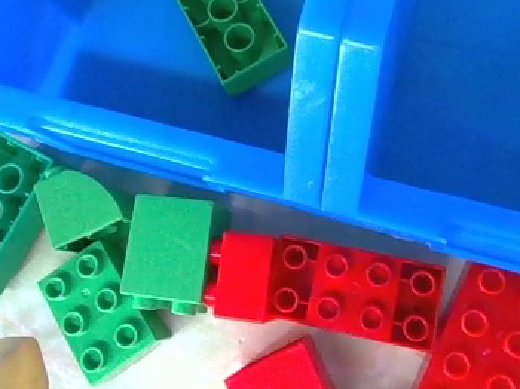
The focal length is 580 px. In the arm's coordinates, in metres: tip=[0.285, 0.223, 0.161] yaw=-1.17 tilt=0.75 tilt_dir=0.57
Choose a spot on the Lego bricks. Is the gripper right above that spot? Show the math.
Lego bricks: at (329, 288)
Where the gripper would land: (339, 331)
Error right in the image ≈ -0.002 m
Error up in the image ≈ 0.015 m
Image right, in the arm's axes = (cos(yaw), sin(yaw)) = (cos(-1.17), sin(-1.17)) = (0.390, -0.921)
Image up, in the arm's axes = (-sin(yaw), cos(yaw)) = (0.921, 0.390)
Move = error right × image right + error up × image up = -0.002 × (0.390, -0.921) + 0.015 × (0.921, 0.390) = (0.013, 0.008) m
Goal = tip + move = (0.285, 0.223) + (0.013, 0.008) = (0.298, 0.231) m
Distance to move = √(0.013² + 0.008²) = 0.015 m
Lined up (within 0.02 m)? 0.015 < 0.02, so yes
